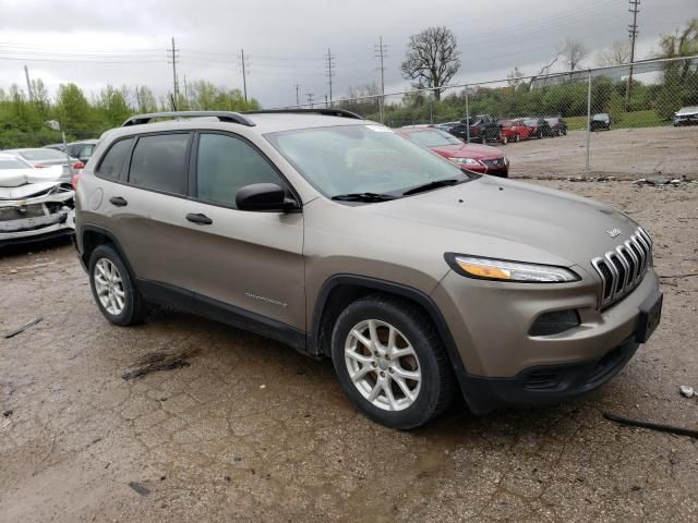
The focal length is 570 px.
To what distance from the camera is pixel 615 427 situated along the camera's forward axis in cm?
304

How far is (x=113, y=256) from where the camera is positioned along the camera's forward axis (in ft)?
15.5

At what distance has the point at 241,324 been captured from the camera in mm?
3754

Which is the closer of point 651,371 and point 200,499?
point 200,499

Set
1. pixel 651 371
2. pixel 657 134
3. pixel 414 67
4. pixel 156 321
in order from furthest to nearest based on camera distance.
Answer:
pixel 414 67, pixel 657 134, pixel 156 321, pixel 651 371

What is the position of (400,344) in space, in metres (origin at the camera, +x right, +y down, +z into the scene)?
(0.27, 0.44, 2.99)

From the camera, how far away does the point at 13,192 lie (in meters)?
8.12

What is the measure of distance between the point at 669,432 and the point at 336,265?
1.93m

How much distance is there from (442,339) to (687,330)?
7.99ft

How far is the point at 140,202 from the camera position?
4.30 m

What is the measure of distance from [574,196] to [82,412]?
340cm

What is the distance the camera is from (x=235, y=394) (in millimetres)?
3684

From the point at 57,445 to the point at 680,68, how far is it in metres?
14.4

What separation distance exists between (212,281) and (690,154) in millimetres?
14763

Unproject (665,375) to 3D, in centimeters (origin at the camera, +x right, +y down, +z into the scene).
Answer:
(196, 71, 355)

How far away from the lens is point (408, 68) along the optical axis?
6091 centimetres

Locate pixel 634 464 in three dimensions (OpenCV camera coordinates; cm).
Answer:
(136, 97, 273)

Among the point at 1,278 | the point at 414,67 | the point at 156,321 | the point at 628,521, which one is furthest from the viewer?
the point at 414,67

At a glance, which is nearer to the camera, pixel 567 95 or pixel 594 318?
pixel 594 318

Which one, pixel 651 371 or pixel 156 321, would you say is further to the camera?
pixel 156 321

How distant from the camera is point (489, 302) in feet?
8.46

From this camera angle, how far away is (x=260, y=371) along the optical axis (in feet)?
13.1

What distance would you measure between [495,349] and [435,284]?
0.40m
